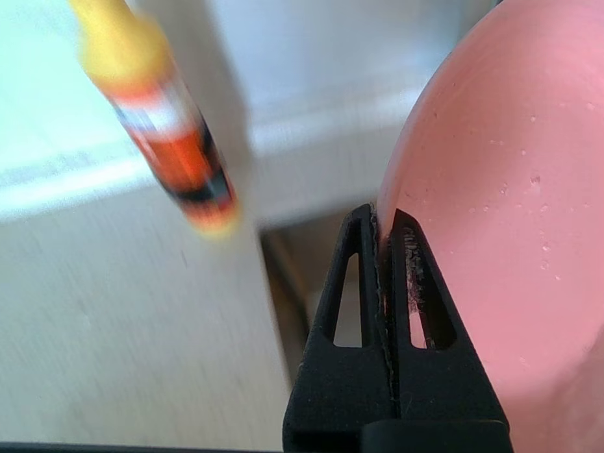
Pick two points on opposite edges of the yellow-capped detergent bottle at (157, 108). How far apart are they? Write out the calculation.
Physical size ~ 5.5 cm
Endpoints: (125, 130), (187, 89)
Apparent size = sqrt((187 - 125)**2 + (130 - 89)**2) = 74 px
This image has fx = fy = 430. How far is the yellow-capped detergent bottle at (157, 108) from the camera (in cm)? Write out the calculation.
Depth = focal length * physical size / apparent size = 430 * 5.5 / 74 = 32.0 cm
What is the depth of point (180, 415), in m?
0.348
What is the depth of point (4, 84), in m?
0.398
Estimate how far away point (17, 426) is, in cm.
35.3
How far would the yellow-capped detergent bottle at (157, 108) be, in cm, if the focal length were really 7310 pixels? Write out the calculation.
Depth = focal length * physical size / apparent size = 7310 * 5.5 / 74 = 543.3 cm
